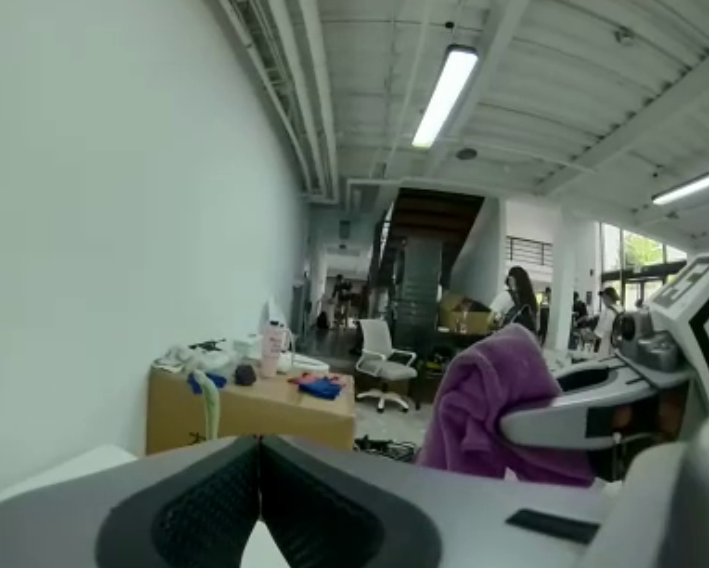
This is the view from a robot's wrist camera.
The real-world distance between point (290, 195) and point (227, 234) is approximately 1.5 m.
Between point (398, 286) and point (201, 142), the more distant from the lens is point (398, 286).
Ranking point (405, 90) and point (193, 296) by depth, the farther comes out as point (405, 90).
The picture puts point (312, 277) at a depth of 4.0 m.
